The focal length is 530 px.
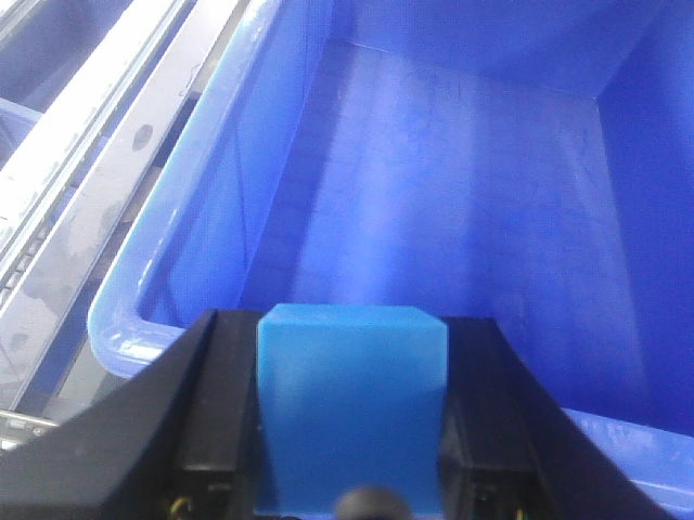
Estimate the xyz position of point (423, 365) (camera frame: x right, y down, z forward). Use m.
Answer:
(0.015, 0.022, 0.091)

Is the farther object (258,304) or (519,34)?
(519,34)

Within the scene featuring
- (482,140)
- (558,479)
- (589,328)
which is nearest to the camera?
(558,479)

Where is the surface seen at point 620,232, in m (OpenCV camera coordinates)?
(0.251, -0.003, 0.474)

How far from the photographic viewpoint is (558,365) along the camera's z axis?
15.43 inches

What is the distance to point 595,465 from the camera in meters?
0.072

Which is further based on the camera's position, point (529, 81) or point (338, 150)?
point (529, 81)

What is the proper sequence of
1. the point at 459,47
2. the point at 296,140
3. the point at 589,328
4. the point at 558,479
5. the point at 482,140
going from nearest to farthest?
the point at 558,479, the point at 589,328, the point at 296,140, the point at 482,140, the point at 459,47

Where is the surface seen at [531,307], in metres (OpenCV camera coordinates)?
(0.153, 0.055, 0.419)

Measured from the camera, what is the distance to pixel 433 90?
0.560 metres

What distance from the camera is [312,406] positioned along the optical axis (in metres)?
0.092

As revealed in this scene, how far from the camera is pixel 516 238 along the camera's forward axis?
1.502 feet

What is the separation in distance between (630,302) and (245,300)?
0.303m

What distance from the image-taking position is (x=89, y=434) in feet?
0.231

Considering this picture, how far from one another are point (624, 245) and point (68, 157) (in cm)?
47.7

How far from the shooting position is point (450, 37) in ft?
1.827

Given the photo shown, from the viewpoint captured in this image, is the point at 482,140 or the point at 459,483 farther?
the point at 482,140

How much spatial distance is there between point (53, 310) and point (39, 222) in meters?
0.102

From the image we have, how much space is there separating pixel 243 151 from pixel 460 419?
25.0 cm

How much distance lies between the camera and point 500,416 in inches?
3.30

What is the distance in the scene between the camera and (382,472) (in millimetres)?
95

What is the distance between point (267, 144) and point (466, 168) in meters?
0.209

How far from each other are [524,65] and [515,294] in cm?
27.3
